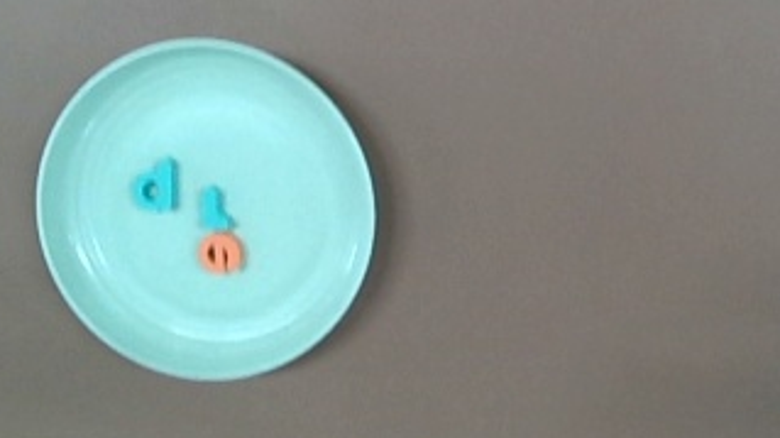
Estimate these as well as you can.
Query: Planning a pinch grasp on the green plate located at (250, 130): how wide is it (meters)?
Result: Looks like 0.199 meters.
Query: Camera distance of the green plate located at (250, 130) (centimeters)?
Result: I'd say 56.0 centimeters.
